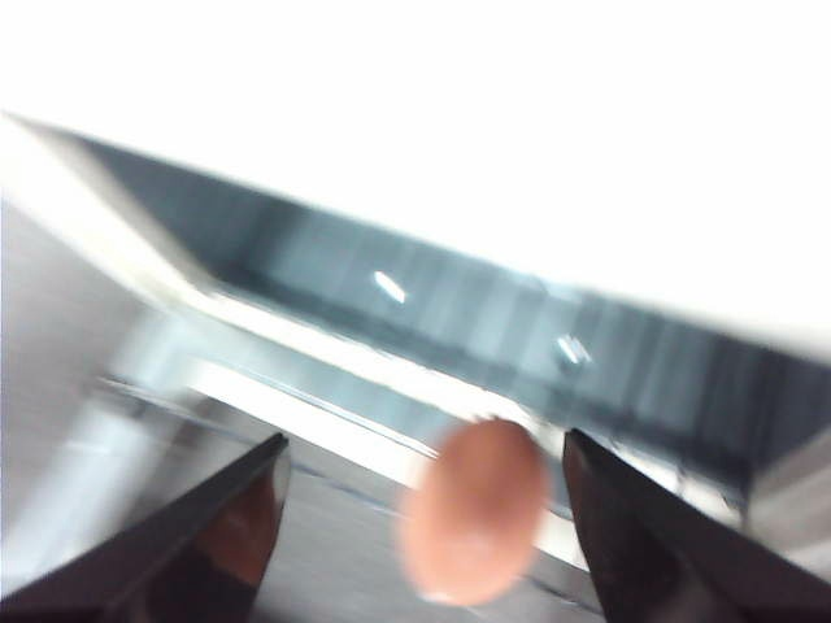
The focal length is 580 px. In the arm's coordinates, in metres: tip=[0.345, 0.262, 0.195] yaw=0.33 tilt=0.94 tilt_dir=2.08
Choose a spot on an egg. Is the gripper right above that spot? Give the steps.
Egg: at (474, 512)
Where the gripper would land: (472, 510)
Error right in the picture ≈ 0.000 m
Error up in the picture ≈ 0.000 m
Picture right, in the arm's axes = (cos(yaw), sin(yaw)) = (cos(0.33), sin(0.33)) = (0.946, 0.324)
Picture up, in the arm's axes = (-sin(yaw), cos(yaw)) = (-0.324, 0.946)
Move = error right · picture right + error up · picture up = 0.000 · (0.946, 0.324) + 0.000 · (-0.324, 0.946) = (0.000, 0.000) m
Goal = tip + move = (0.345, 0.262) + (0.000, 0.000) = (0.345, 0.262) m
Distance to move = √(0.000² + 0.000²) = 0.000 m
Lined up (within 0.02 m)? 0.000 < 0.02, so yes
